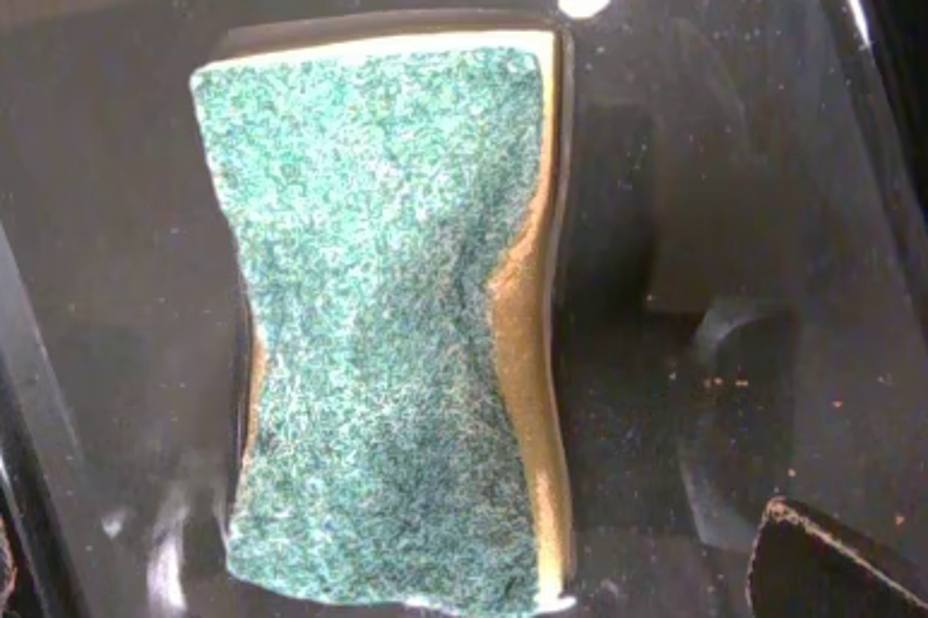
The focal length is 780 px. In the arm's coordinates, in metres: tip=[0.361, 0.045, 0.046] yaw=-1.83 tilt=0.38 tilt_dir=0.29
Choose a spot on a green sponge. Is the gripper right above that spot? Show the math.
Green sponge: pixel (395, 316)
Going straight down, the gripper lands at: (410, 460)
Gap right in the picture ≈ -0.003 m
Gap up in the picture ≈ 0.022 m
Picture right, in the arm's axes = (cos(yaw), sin(yaw)) = (cos(-1.83), sin(-1.83)) = (-0.256, -0.967)
Picture up, in the arm's axes = (-sin(yaw), cos(yaw)) = (0.967, -0.256)
Move = gap right × picture right + gap up × picture up = -0.003 × (-0.256, -0.967) + 0.022 × (0.967, -0.256) = (0.022, -0.003) m
Target = tip + move = (0.361, 0.045) + (0.022, -0.003) = (0.383, 0.042) m
Length of the move = √(0.022² + (-0.003)²) = 0.022 m
Lined up (within 0.02 m)? 0.022 ≥ 0.02, so no
